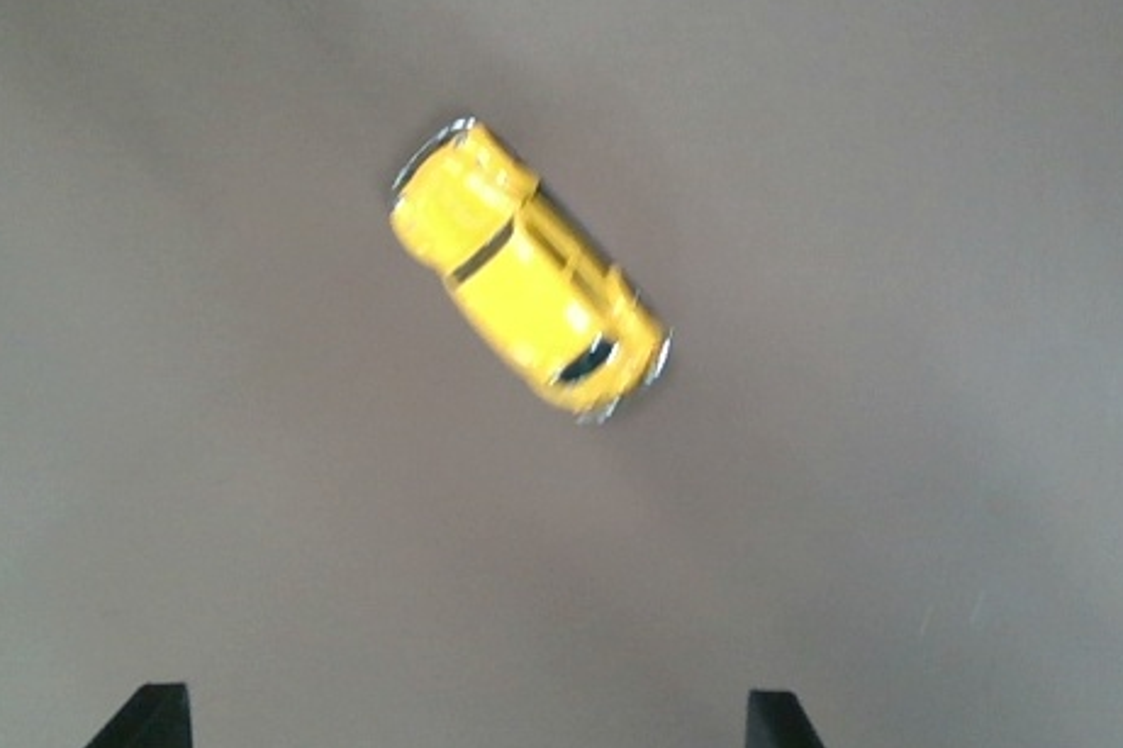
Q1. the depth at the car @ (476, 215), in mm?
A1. 301 mm.

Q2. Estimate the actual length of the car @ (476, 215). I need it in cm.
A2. 10.7 cm.

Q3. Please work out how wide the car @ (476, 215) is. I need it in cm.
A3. 4.9 cm.

